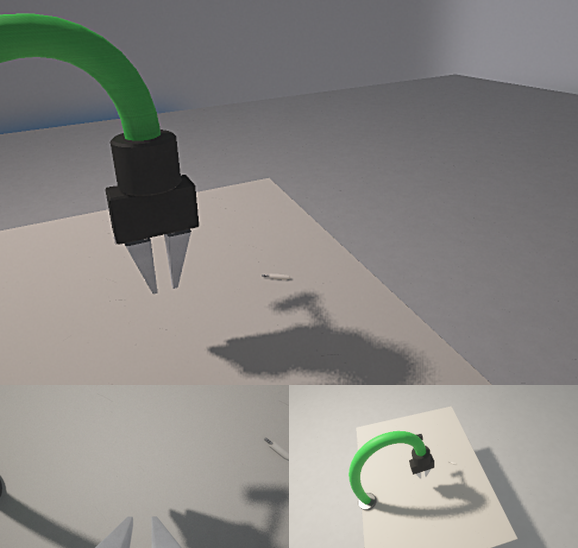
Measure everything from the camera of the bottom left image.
The gripper's remaining advance to be level with the plug is 2.9 in.
In tool coordinates, the vertical delta from the gripper's pointing axis to the plug is 2.9 in up.
